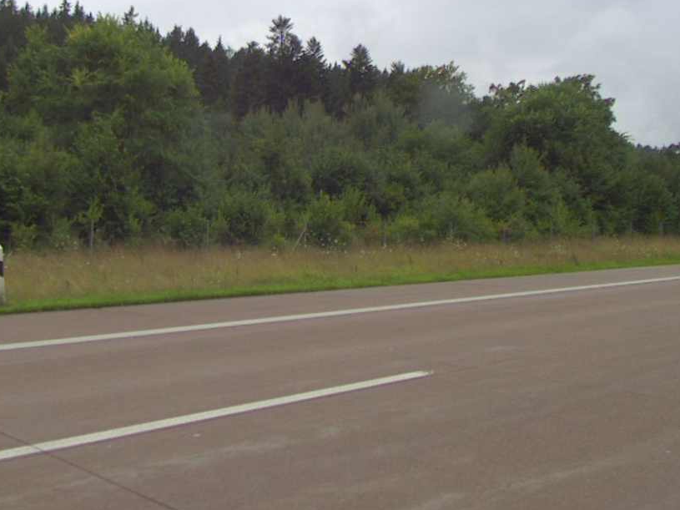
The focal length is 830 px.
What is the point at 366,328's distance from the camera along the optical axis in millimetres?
11432

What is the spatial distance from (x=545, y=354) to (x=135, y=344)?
14.9 ft

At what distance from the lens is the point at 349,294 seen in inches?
640

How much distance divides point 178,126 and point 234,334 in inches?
1007

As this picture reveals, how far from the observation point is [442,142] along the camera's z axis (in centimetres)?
6519

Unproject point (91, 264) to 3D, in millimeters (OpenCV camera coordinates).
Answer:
(-7358, 284, 23823)

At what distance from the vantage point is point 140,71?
33.7 m

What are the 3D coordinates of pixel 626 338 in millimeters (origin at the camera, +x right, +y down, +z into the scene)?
(3454, 977, 11078)

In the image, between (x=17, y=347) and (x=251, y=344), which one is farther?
(x=251, y=344)

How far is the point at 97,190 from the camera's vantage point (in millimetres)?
30187

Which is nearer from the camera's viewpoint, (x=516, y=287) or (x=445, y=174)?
(x=516, y=287)

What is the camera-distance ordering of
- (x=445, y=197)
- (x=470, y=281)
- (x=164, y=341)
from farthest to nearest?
(x=445, y=197)
(x=470, y=281)
(x=164, y=341)

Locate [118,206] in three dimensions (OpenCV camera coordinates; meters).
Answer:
(-8.31, -1.72, 30.15)

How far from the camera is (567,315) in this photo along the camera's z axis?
44.9ft

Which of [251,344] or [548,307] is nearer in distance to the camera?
[251,344]

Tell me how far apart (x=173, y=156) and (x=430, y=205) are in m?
16.9

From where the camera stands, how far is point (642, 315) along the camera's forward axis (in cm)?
1391

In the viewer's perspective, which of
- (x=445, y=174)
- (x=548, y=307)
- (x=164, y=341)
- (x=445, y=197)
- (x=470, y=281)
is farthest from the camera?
(x=445, y=174)

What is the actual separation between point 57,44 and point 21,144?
795 cm

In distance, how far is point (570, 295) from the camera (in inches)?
671

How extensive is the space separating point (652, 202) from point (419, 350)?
2424 inches

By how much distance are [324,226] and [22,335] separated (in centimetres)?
2847

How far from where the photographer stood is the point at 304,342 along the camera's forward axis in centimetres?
990
